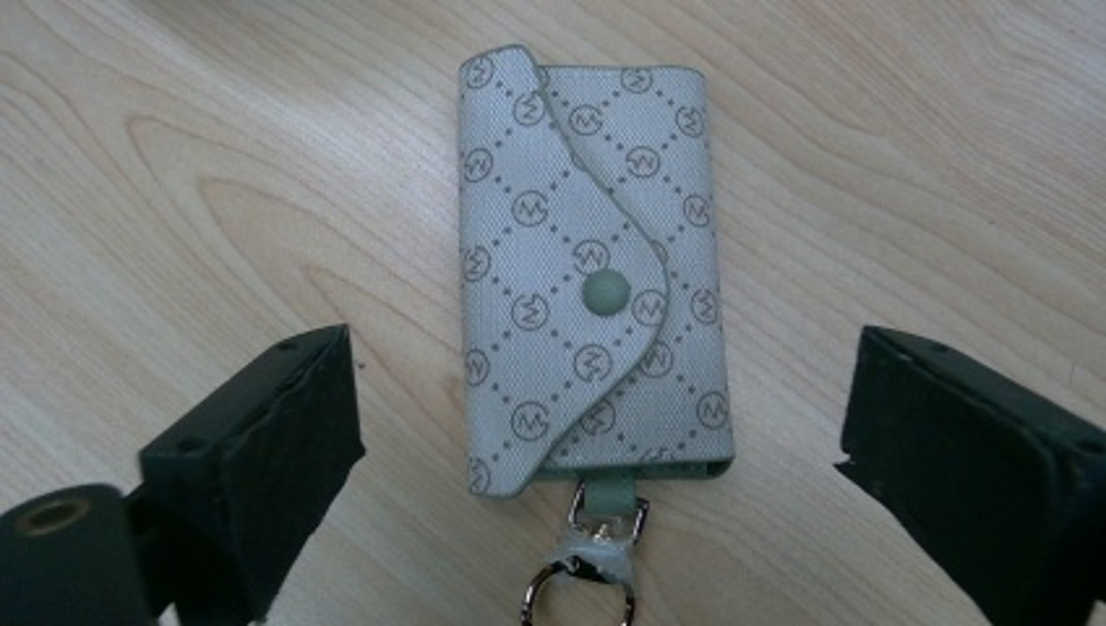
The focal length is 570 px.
The overall length of the key pouch @ 593,275 works out to 4 inches.
